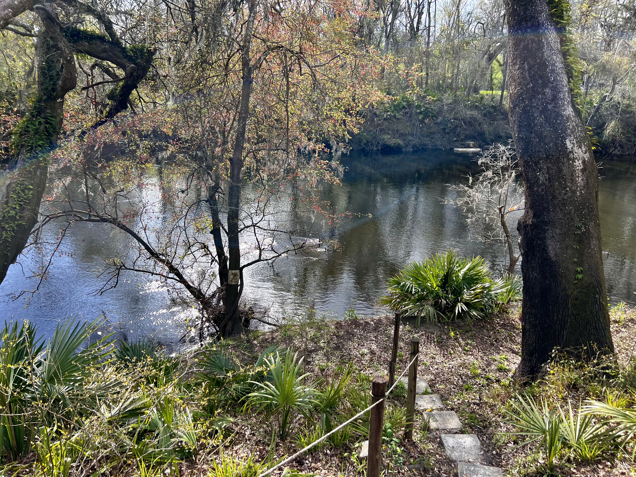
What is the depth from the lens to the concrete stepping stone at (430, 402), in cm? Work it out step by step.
Edges: (414, 405), (442, 404)
Actual size parallel to the image plane: about 34.9 cm
Size in pixels = sqrt((442 - 414)^2 + (405 - 404)^2) = 28 px
Focal length: about 390 px
Distance = focal length * actual size / size in pixels = 390 * 34.9 / 28 = 486.1 cm
